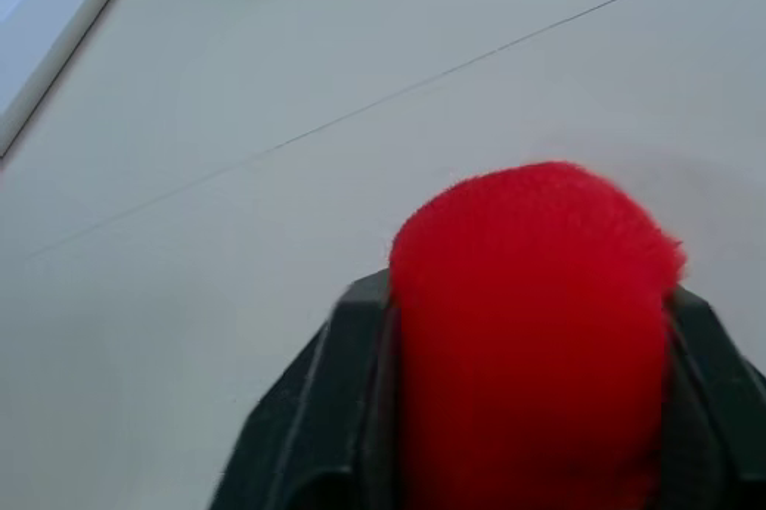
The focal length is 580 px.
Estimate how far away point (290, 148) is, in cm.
20.4
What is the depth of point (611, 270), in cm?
7.2
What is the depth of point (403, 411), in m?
0.073
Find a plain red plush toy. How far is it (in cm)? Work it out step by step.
Location: (533, 274)
Opposite edges: (402, 376), (663, 376)
Size in the image = 663 − 402 = 261 px
True size ≈ 3.2 cm
Depth = focal length × true size / size in the image = 580 × 3.2 / 261 = 7.1 cm
